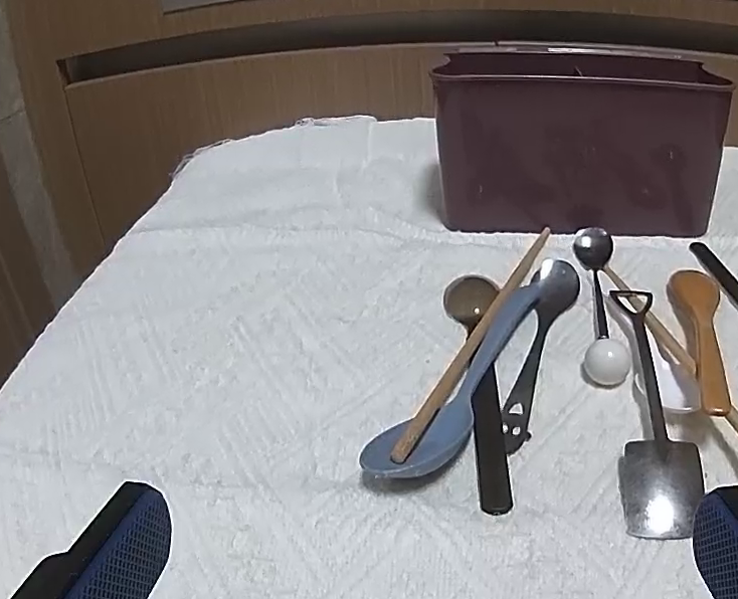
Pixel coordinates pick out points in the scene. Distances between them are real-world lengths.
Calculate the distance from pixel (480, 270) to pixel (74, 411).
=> The straight-line distance between pixel (480, 270) and pixel (74, 411) is 9.4 inches.
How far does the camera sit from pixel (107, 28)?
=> The range from the camera to pixel (107, 28) is 21.0 inches.
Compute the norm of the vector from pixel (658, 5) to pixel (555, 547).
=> The 3D distance between pixel (658, 5) and pixel (555, 547) comes to 17.5 inches.
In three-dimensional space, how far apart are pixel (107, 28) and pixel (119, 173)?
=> The distance separating pixel (107, 28) and pixel (119, 173) is roughly 6.3 inches.
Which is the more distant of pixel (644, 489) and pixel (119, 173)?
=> Depth comparison of pixel (644, 489) and pixel (119, 173): the farther is pixel (119, 173).
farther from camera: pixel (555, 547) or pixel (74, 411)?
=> In this photo, of pixel (555, 547) and pixel (74, 411), the more distant one is pixel (74, 411).
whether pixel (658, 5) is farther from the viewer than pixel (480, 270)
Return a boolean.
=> True
